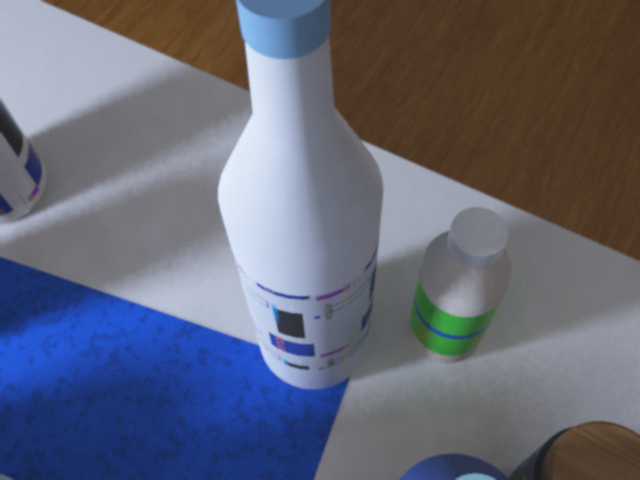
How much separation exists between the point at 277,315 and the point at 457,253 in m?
0.100

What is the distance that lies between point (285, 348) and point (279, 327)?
0.102ft

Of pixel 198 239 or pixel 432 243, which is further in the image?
pixel 198 239

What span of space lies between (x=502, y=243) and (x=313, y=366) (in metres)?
0.139

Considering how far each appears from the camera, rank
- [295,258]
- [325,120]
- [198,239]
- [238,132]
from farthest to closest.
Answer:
[238,132] > [198,239] > [295,258] > [325,120]

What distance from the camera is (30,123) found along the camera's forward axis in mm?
578

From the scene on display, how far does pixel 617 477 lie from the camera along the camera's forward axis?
1.088 ft

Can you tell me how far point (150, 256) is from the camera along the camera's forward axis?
51.3 cm

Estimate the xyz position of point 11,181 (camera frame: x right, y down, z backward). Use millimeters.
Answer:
(-224, -43, -499)

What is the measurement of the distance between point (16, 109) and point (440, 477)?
0.475 m

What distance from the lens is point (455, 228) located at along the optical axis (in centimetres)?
36.2

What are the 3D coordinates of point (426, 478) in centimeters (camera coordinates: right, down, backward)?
(4.7, 10.6, -30.4)

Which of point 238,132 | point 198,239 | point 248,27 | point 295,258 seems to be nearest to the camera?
point 248,27

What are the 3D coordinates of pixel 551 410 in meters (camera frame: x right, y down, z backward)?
(0.151, 0.112, -0.449)

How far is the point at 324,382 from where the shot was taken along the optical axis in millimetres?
449

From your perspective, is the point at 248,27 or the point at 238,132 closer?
the point at 248,27

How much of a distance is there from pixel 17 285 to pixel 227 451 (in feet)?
0.662

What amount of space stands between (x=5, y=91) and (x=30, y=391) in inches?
10.93

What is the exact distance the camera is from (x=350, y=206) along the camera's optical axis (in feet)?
0.952

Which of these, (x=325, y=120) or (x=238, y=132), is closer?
(x=325, y=120)

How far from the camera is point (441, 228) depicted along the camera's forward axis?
518 millimetres

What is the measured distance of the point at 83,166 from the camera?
555mm

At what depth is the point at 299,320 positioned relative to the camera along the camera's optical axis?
1.167 ft
